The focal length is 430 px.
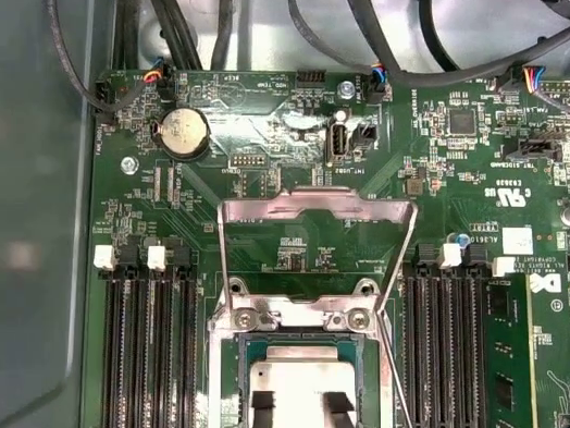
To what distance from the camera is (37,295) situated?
0.469ft

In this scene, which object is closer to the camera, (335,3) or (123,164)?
(123,164)

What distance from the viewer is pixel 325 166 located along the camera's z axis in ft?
0.622

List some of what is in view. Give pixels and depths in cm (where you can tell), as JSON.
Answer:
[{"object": "socket", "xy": [398, 383], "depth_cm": 17.7}, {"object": "cpu cover", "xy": [318, 208]}]

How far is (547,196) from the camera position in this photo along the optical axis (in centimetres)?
19.3

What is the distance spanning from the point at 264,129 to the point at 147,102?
5.3cm

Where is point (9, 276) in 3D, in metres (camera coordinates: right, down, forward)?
(-0.084, 0.019, 0.126)

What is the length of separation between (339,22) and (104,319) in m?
0.175

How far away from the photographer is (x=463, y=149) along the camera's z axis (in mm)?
194

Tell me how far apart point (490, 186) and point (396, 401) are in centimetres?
10.0

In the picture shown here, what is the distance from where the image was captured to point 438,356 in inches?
7.04

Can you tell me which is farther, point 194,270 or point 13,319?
point 194,270

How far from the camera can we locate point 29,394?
0.451ft

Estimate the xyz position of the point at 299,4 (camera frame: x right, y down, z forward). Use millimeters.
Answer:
(7, -103, 214)

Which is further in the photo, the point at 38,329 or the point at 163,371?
the point at 163,371

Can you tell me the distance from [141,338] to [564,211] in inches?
7.43

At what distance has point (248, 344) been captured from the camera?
17.2 cm

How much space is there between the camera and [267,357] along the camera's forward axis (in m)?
0.171
